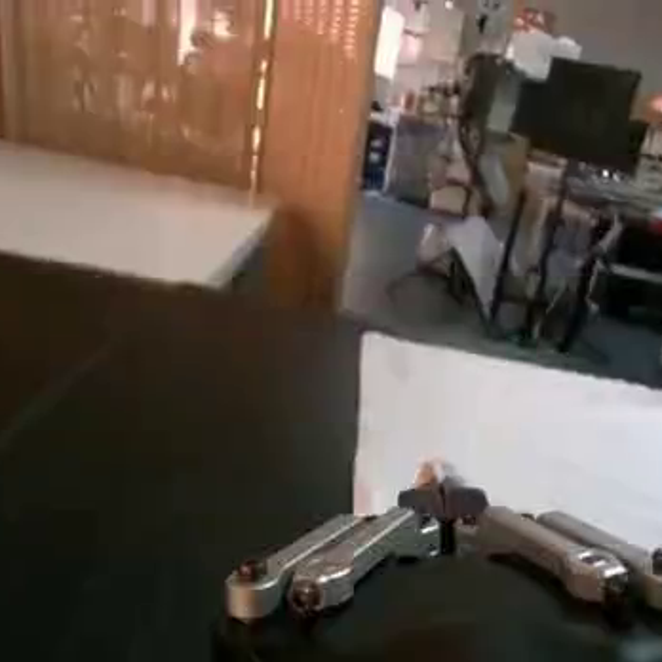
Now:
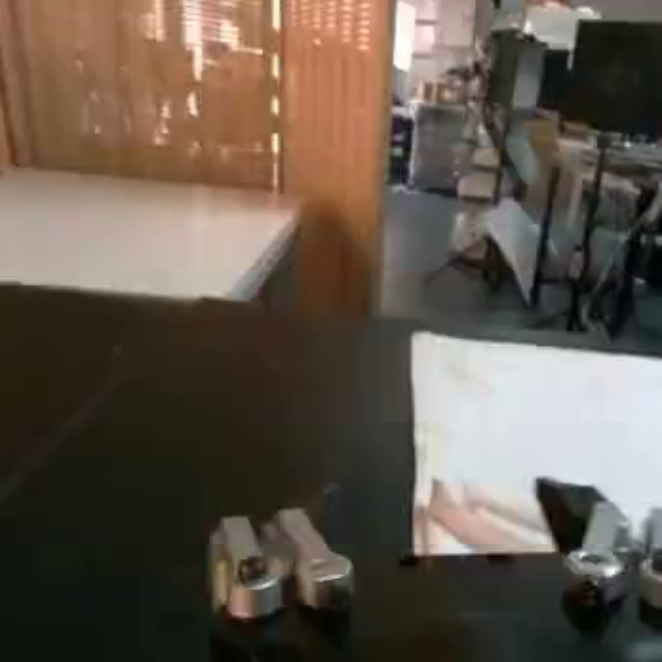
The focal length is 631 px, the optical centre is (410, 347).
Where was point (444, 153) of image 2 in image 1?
[419, 164]
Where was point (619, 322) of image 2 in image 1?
[567, 342]
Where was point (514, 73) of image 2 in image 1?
[491, 96]
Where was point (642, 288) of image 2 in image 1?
[595, 313]
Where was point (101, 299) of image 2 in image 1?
[94, 275]
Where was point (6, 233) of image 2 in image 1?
[3, 206]
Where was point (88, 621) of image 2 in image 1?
[96, 512]
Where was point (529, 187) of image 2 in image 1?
[497, 206]
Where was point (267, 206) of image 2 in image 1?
[243, 202]
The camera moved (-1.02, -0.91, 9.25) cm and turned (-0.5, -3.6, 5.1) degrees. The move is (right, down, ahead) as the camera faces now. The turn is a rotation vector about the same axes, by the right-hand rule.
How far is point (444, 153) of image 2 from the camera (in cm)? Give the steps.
Match in image 1: (419, 164)
Lens distortion: small
Corrected for the turn = (419, 164) rotated by (0.5, 3.6, -5.1) degrees = (442, 156)
Parallax in y = 156 - 153 = 3 px, too small to triangulate
Depth ~ 622.6 cm
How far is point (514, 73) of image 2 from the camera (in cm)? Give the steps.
Match in image 1: (491, 96)
Lens distortion: small
Corrected for the turn = (491, 96) rotated by (0.5, 3.6, -5.1) degrees = (509, 79)
Parallax in y = 79 - 73 = 6 px, too small to triangulate
Depth ~ 285.3 cm
